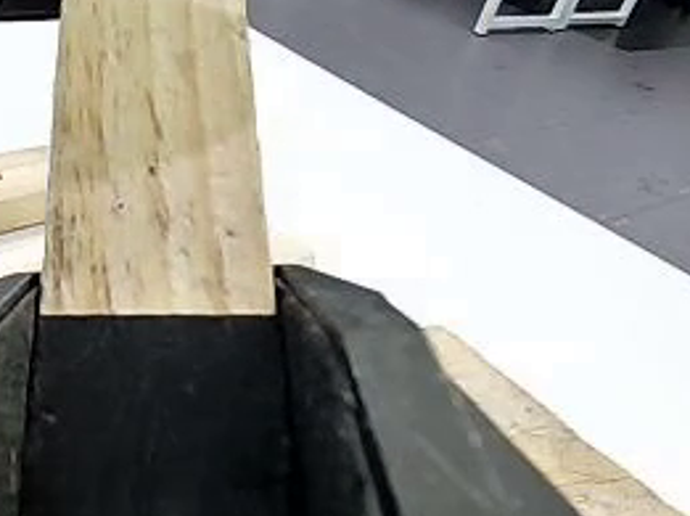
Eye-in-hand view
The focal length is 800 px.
(1) How far away does the spot at (48, 334) sit from the point where this was shot? Round it.
Solution: around 9 cm
(2) I need the actual distance from the spot at (48, 334) to the crossbar at (154, 88), not the on-screen one. Round it.
Solution: around 4 cm
(3) Of the crossbar at (154, 88) and the spot at (6, 340), which has the smaller depth?
Solution: the spot at (6, 340)
(4) I'd like the distance from the camera to the spot at (152, 123). Round it.
Solution: around 11 cm
